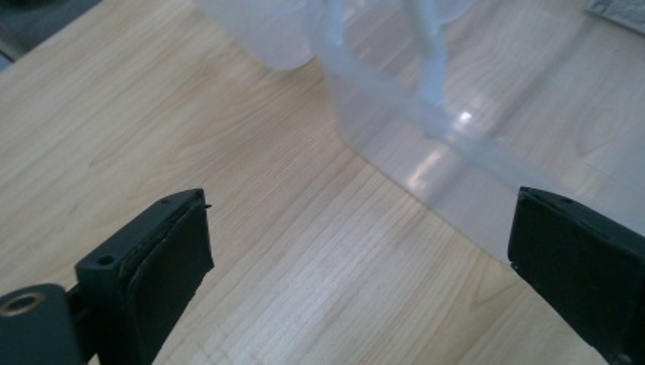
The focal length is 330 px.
distance camera the box wall seen at (425, 160)
Use meters. Leave out the unit. -> 0.237
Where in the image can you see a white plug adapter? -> not in this picture
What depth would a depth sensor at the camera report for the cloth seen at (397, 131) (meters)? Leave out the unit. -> cloth not found
Looking at this photo, what's the depth of the surface at (604, 298) (meters)? Leave out the unit. -> 0.069
